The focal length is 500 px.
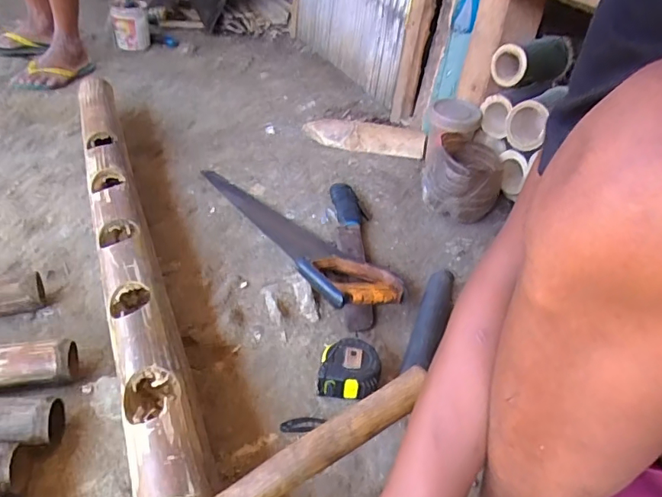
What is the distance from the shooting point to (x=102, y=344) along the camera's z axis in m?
0.685

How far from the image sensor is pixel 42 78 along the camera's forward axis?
134.7 centimetres

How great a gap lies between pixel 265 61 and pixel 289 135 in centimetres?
65.8

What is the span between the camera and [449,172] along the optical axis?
949mm

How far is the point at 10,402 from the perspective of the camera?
0.534 meters

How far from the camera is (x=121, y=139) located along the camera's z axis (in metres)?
1.010

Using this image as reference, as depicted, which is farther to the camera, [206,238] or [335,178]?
[335,178]

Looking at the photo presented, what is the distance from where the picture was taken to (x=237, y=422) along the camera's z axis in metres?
0.603

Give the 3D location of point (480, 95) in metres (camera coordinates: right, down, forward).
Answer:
(0.349, -0.356, 1.161)

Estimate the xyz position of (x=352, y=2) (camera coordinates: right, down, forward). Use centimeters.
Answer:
(6.6, -74.9, 151.9)

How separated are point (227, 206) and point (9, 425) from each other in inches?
20.70

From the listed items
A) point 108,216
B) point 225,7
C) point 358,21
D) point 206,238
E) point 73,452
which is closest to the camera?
point 73,452

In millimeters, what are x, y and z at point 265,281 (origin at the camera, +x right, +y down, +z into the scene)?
(-106, 54, 809)

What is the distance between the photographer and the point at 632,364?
0.212m

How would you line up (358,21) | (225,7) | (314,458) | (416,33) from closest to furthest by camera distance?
(314,458), (416,33), (358,21), (225,7)

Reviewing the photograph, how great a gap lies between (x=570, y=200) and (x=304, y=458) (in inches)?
13.09

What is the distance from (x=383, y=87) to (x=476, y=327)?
1.194 metres

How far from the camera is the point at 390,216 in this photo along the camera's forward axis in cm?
100.6

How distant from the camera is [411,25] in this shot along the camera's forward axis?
4.180 ft

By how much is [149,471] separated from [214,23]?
190.6 cm

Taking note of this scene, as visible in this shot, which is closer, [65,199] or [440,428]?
[440,428]

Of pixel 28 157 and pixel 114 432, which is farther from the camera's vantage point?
pixel 28 157

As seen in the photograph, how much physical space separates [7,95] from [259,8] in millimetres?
1151
